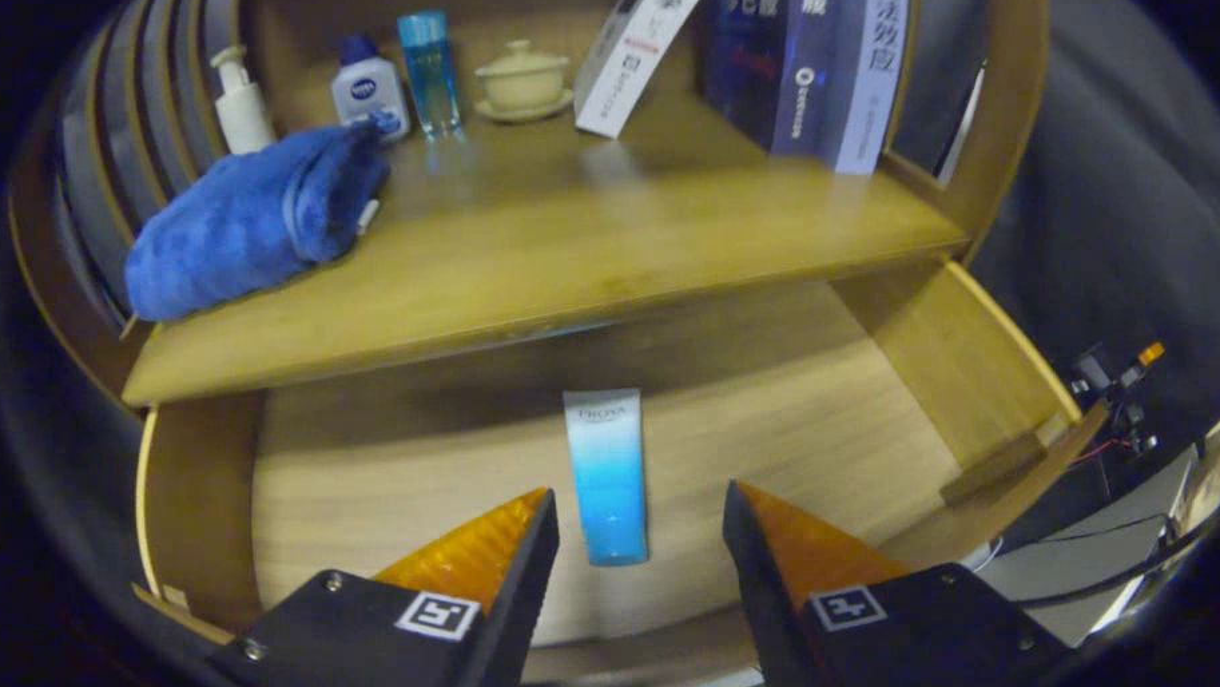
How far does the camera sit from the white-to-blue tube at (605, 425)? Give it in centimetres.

24.7 centimetres

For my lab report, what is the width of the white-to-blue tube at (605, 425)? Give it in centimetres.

3.6 centimetres

